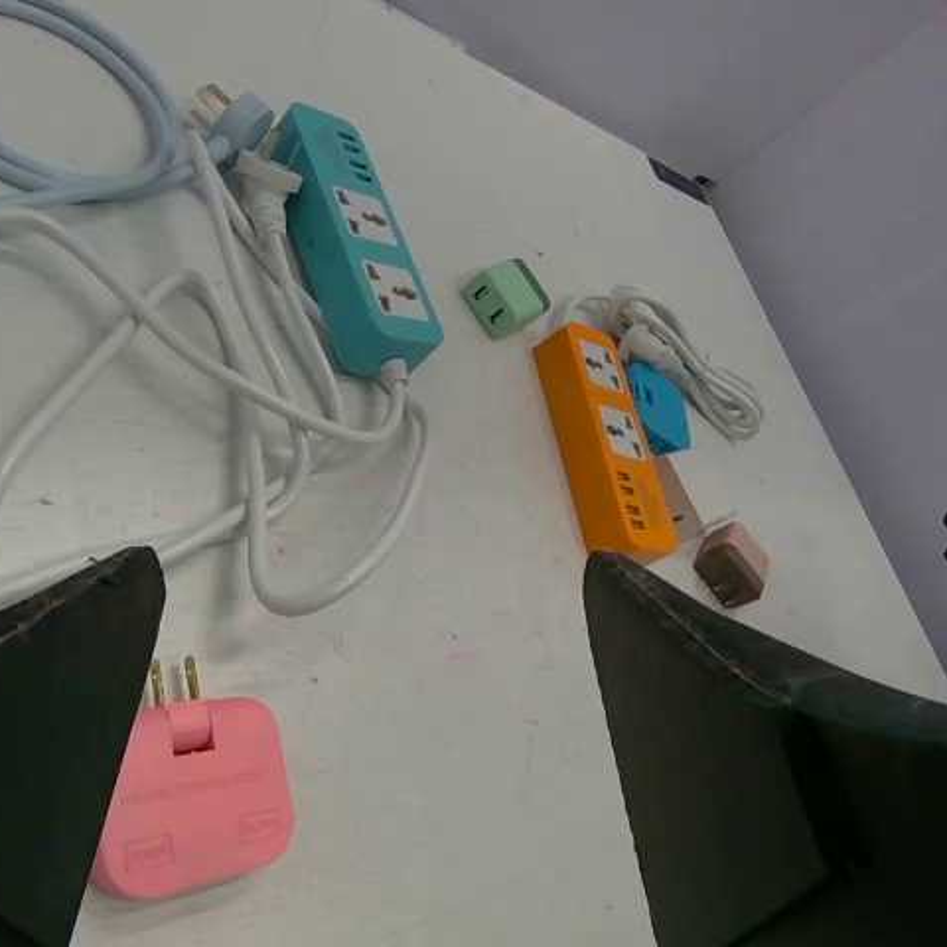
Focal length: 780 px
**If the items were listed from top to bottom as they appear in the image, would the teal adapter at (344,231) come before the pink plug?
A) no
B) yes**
B) yes

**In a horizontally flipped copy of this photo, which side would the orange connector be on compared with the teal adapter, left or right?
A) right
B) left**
B) left

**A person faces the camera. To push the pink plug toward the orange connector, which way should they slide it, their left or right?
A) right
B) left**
B) left

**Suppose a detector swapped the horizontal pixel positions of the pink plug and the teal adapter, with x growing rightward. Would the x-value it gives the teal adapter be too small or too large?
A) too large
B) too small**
B) too small

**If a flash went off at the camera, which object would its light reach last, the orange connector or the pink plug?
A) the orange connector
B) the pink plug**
A) the orange connector

